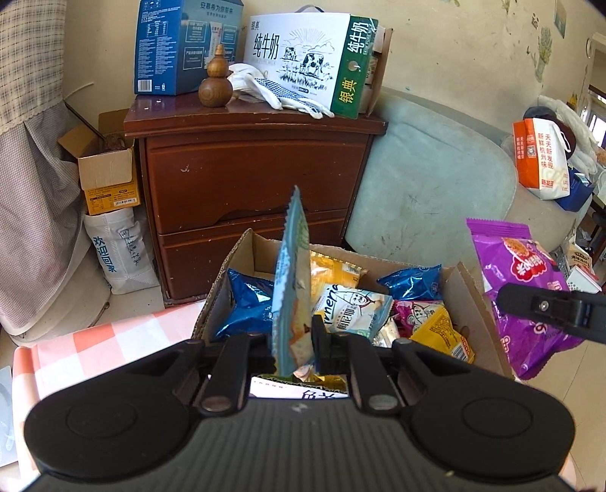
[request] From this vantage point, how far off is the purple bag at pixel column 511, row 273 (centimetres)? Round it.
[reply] 13
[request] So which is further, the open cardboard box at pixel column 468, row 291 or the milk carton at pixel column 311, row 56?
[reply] milk carton
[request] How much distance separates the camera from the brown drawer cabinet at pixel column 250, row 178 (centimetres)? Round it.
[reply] 48
